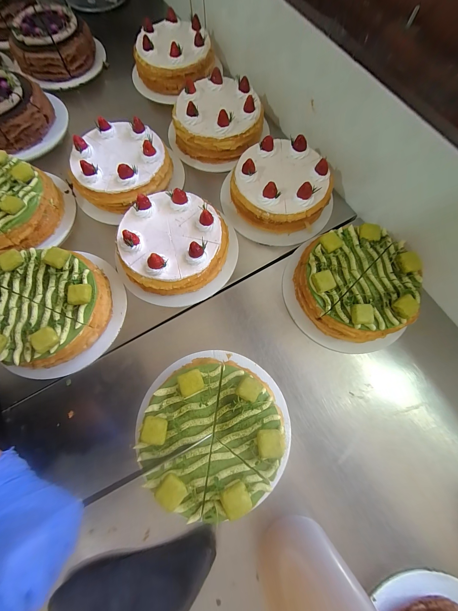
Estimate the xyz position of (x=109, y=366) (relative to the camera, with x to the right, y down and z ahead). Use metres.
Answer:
(-0.185, 0.094, 0.365)

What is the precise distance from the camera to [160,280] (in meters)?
0.350

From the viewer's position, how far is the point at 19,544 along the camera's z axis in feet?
0.570

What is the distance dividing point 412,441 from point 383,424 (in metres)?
0.046

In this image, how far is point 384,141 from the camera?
14.82 inches

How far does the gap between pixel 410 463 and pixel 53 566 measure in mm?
426

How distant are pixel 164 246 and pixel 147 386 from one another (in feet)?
0.709

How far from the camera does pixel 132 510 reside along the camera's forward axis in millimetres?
314

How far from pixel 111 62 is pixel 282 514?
1133 millimetres

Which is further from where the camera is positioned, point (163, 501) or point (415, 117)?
point (415, 117)

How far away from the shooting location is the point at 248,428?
0.289 m

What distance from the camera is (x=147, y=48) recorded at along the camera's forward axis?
1.626 ft

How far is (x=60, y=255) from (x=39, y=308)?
82 millimetres

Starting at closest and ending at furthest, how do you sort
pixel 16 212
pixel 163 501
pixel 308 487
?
1. pixel 163 501
2. pixel 308 487
3. pixel 16 212

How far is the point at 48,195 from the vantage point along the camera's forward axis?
410 mm

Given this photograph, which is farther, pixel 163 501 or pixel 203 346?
pixel 203 346

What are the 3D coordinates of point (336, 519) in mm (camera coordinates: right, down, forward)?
(140, 278, 307)

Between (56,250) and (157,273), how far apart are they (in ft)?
0.499

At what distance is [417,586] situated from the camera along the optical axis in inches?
11.27

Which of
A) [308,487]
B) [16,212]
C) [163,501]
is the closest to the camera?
[163,501]

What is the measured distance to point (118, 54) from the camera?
0.670 m

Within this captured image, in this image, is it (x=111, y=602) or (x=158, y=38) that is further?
(x=158, y=38)

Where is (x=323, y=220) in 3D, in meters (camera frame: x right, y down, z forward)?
(0.174, -0.157, 0.438)
